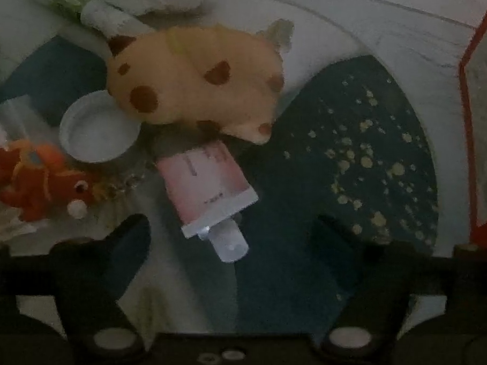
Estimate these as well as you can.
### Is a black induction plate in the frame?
no

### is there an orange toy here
yes

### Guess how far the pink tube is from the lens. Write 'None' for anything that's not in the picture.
Roughly 146 millimeters.

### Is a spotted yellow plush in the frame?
yes

